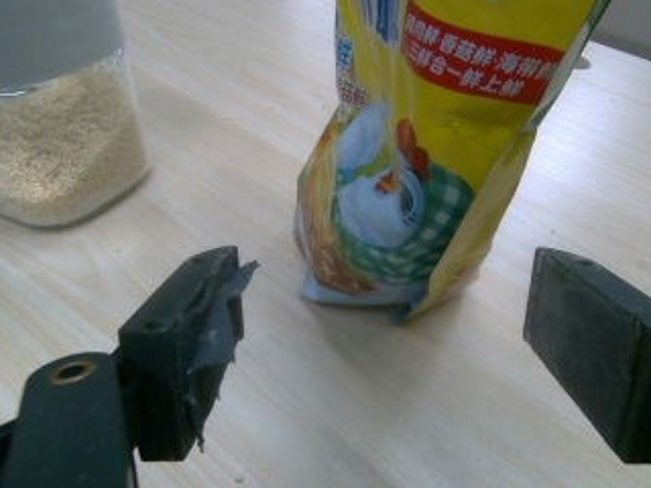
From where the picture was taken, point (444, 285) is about one hundred sixty millimetres away.
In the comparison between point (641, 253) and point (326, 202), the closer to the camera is point (326, 202).
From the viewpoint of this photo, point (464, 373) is one hundred seventy millimetres away.
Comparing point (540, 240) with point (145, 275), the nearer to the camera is point (145, 275).
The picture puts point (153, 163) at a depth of two hundred forty-five millimetres.
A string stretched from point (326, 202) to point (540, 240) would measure one hundred thirty-two millimetres.
